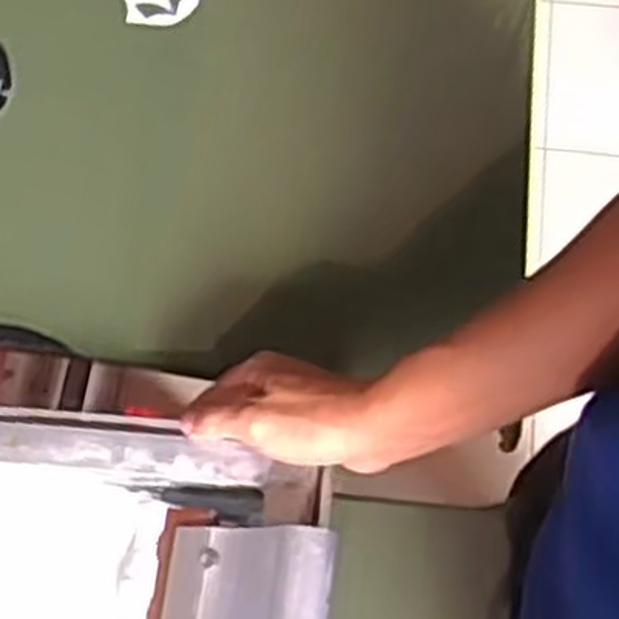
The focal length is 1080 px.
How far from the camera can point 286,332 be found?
2.367ft

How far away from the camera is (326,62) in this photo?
0.825 m

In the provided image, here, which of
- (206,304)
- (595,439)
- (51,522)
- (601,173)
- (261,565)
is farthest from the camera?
(601,173)

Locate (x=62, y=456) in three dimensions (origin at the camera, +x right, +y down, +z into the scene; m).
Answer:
(-0.149, 0.088, 0.654)

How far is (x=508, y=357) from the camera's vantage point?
0.565m

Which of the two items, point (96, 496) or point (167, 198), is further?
point (167, 198)

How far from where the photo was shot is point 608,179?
6.096 ft

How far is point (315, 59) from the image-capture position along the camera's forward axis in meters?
0.827

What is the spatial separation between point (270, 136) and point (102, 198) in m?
0.134

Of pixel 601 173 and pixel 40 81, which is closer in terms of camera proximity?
pixel 40 81

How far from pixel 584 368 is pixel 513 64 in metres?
0.346

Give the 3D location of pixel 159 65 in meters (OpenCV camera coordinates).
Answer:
(-0.117, -0.190, 0.830)

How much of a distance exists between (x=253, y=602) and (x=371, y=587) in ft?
0.325

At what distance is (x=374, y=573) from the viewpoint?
2.180 feet

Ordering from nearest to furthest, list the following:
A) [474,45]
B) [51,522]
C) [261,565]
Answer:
[261,565]
[51,522]
[474,45]

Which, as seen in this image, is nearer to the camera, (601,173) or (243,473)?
(243,473)

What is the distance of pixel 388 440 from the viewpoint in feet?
1.937

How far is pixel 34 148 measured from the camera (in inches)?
31.59

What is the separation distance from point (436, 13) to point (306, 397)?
0.381 meters

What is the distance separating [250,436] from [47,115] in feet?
1.125

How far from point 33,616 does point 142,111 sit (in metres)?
0.375

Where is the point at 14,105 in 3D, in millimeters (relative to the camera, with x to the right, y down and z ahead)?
(-226, -156, 816)

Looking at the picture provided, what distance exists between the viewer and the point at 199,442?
0.645m
